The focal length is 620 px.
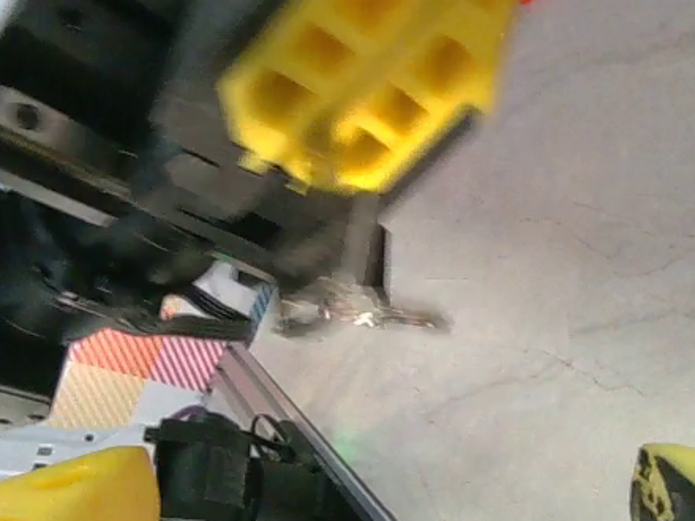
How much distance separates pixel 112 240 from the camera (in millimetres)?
155

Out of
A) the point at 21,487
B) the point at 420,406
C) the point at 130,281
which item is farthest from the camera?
the point at 420,406

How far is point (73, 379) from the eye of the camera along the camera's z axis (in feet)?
2.364

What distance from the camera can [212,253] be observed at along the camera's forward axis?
14.4cm

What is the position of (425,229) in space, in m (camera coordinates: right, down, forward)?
(0.067, -0.026, 0.525)

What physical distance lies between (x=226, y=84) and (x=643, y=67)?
1.198ft

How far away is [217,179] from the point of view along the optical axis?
0.398 feet

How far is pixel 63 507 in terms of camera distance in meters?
0.074

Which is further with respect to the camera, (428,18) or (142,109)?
(142,109)

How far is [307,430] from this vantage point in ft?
1.867

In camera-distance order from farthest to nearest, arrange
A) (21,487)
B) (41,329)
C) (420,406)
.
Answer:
(420,406) > (41,329) > (21,487)

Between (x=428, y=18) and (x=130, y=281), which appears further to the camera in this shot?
(x=130, y=281)

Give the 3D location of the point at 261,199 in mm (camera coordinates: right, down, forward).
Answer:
(-18, -13, 131)

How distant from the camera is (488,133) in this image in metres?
0.498

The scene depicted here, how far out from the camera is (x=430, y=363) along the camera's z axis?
1.518 feet

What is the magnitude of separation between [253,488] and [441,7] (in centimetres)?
42.9

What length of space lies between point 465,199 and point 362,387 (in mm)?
178

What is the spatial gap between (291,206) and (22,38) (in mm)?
61

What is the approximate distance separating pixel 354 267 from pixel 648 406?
0.230 m

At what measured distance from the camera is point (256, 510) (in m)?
0.461

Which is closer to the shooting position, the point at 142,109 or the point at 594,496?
the point at 142,109

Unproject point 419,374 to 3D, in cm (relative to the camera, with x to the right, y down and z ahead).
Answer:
(5.5, 8.6, 46.9)
